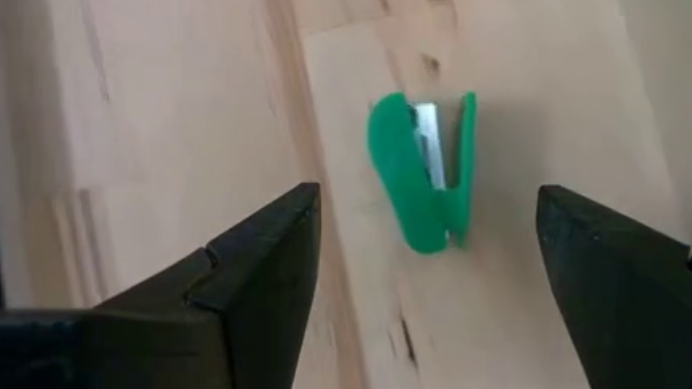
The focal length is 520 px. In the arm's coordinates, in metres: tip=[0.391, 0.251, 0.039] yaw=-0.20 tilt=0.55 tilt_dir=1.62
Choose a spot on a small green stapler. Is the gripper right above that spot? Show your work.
Small green stapler: pixel (423, 169)
Where the gripper would land: (439, 218)
Gap right in the image ~ -0.003 m
Gap up in the image ~ 0.012 m
Image right, in the arm's axes = (cos(yaw), sin(yaw)) = (cos(-0.20), sin(-0.20)) = (0.980, -0.199)
Image up, in the arm's axes = (-sin(yaw), cos(yaw)) = (0.199, 0.980)
Move = gap right * image right + gap up * image up = -0.003 * (0.980, -0.199) + 0.012 * (0.199, 0.980) = (-0.001, 0.012) m
New position = tip + move = (0.391, 0.251) + (-0.001, 0.012) = (0.390, 0.263) m
Distance to move = sqrt((-0.001)**2 + 0.012**2) = 0.012 m
Lined up (within 0.02 m)? 0.012 < 0.02, so yes
